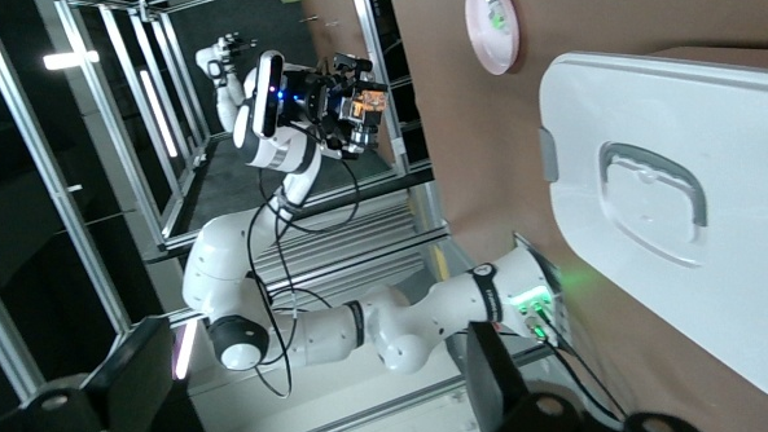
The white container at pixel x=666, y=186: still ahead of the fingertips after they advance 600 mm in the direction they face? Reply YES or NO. NO.
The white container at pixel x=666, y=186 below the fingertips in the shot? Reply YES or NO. NO.
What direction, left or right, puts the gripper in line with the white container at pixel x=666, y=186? Right.
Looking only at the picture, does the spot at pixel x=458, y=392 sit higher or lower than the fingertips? Lower.
